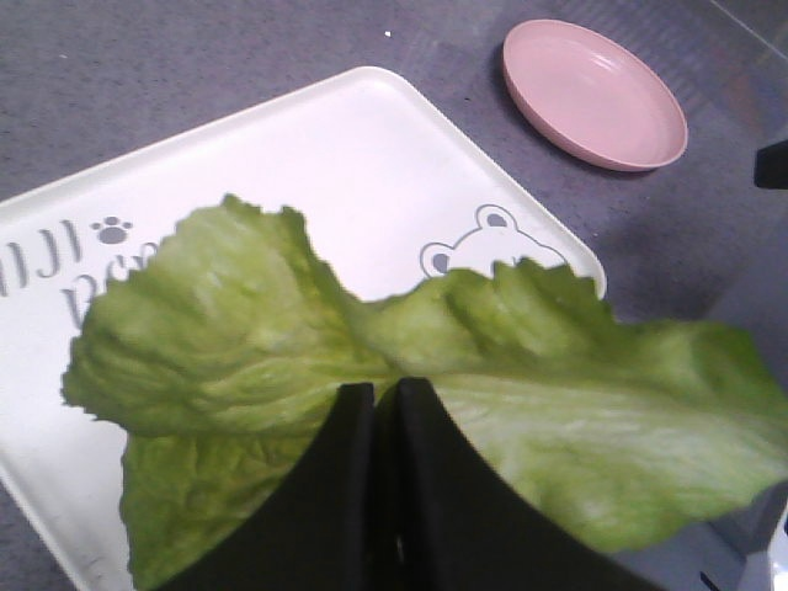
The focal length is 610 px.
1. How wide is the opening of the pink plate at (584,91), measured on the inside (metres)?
0.183
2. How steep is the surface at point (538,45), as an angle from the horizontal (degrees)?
26
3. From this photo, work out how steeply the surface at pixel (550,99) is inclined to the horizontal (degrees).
4
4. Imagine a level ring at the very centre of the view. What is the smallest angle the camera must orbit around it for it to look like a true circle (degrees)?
37
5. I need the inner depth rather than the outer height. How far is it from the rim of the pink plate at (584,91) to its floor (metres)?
0.021
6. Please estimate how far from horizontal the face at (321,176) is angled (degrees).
1
